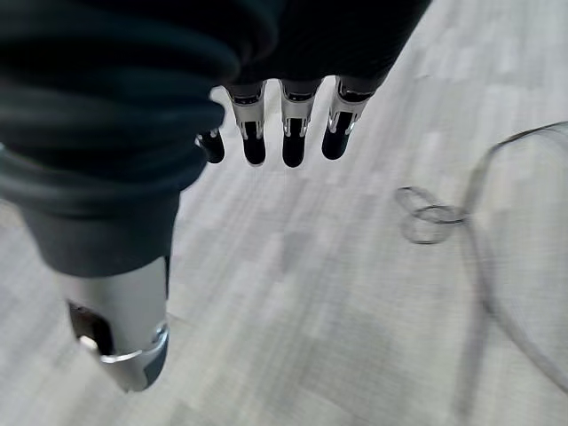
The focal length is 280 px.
1. What's the camera depth reading for pixel column 358, row 366, in inches? Number only.
22
2. I'd like the distance from the camera to pixel column 482, row 254. Use inches. Number only.
25
3. Pixel column 482, row 254 from pixel column 162, row 203, distance, in inches? Number only.
30
4. Which is closer to where the photo was taken from, pixel column 162, row 203 or pixel column 36, row 381?
pixel column 162, row 203
5. How much distance lies between pixel column 36, row 381 and pixel column 272, row 382, point to point, in inches? Number only.
24
